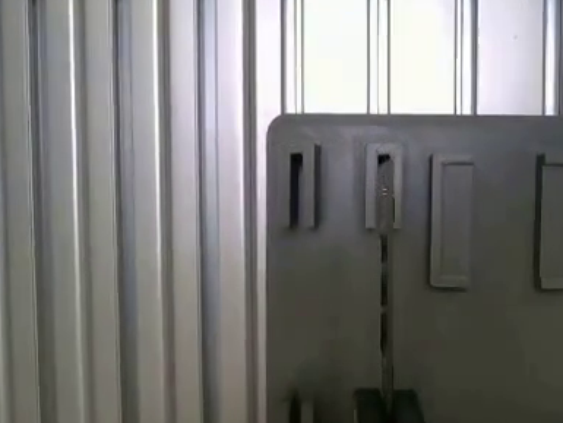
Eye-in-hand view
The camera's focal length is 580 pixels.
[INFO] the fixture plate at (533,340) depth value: 0.244 m.
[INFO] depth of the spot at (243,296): 0.270 m.
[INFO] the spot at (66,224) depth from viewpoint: 0.282 m.
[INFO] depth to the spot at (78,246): 0.282 m.
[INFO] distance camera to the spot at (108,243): 0.280 m.
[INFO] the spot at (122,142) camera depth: 0.280 m.
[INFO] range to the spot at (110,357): 0.280 m.
